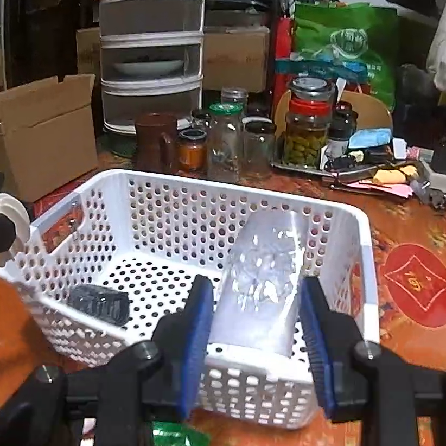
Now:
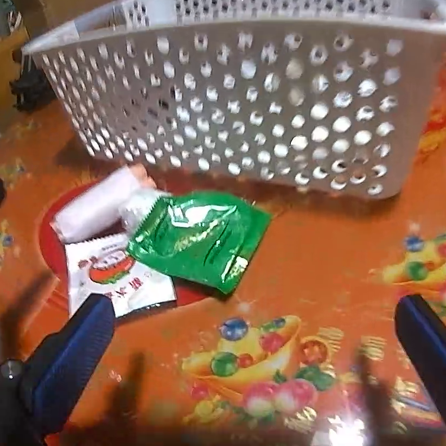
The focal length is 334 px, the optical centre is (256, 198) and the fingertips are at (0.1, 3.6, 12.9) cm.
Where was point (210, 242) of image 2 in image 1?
out of view
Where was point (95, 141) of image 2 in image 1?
[58, 341]
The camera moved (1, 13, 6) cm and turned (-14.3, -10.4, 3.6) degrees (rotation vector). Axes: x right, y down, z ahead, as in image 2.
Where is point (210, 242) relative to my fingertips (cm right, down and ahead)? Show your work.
Match in image 1: out of view, so can't triangulate
Depth by eye ≈ 19.5 cm
Right of the camera = (x - centre x) * depth / focal length = (210 - 256) * 19.5 / 334 = -2.7 cm
Down from the camera = (y - centre y) * depth / focal length = (242 - 198) * 19.5 / 334 = 2.6 cm
Offset = (right, down, depth) - fingertips = (-2.7, 2.6, 19.5) - (0.1, 3.6, 12.9) = (-2.8, -1.0, 6.6) cm
Between the fingers? no
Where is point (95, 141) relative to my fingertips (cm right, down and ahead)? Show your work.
Match in image 1: (58, 341)
Lens distortion: too large to triangulate
Depth by eye ≈ 25.5 cm
Right of the camera ≈ -13.6 cm
Down from the camera ≈ -4.8 cm
Offset = (right, down, depth) - fingertips = (-13.6, -4.8, 25.5) - (0.1, 3.6, 12.9) = (-13.7, -8.4, 12.6) cm
Between the fingers? no
